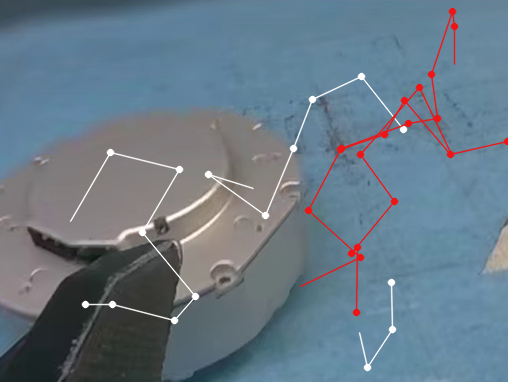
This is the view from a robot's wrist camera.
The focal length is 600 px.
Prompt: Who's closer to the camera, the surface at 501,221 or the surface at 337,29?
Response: The closer one is the surface at 501,221.

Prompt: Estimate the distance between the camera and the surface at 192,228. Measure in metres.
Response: The surface at 192,228 sits about 0.175 metres away.

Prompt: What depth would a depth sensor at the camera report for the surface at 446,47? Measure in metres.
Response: 0.335 metres, roughly.

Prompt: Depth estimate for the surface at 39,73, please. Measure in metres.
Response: Its depth is about 0.379 metres.

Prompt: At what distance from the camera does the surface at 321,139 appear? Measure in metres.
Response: 0.286 metres.

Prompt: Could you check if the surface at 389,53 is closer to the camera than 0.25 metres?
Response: No.

